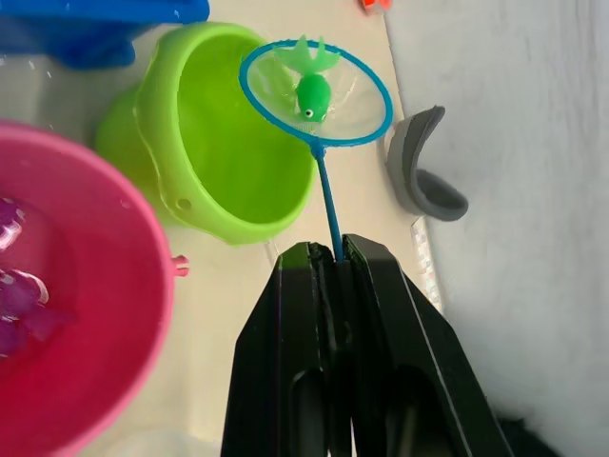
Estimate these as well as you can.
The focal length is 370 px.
Can you see a green fish?
Answer: yep
Seen from the camera, which is farther off, the spot at (x=268, y=188) or the spot at (x=129, y=371)?
Answer: The spot at (x=268, y=188), I'd say.
Tell me how far into the scene the pink bucket sits, measured from the camera. It may not be in the frame, in which case answer 'N/A'.
Answer: Maybe 7.0 inches.
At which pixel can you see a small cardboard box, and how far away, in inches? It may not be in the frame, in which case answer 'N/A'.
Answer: N/A
